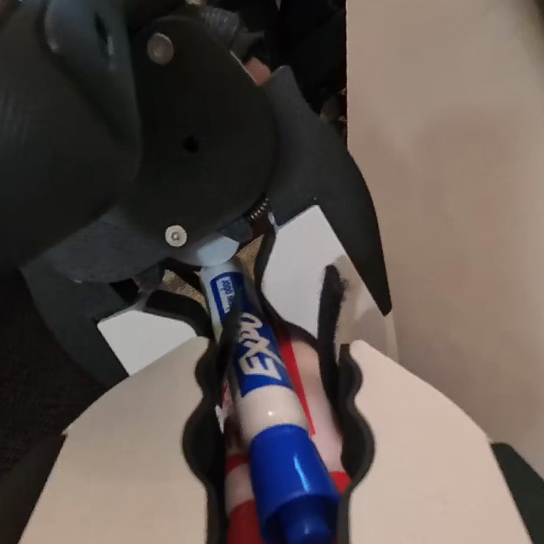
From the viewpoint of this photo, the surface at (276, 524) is 3.8 inches away.
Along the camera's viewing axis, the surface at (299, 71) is 37.9 inches out.
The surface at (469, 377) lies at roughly 7.2 inches from the camera.
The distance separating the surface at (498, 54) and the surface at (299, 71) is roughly 27.7 inches.
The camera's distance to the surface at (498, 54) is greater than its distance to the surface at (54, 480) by 8.4 inches.
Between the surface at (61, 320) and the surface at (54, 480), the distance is 3.2 inches.
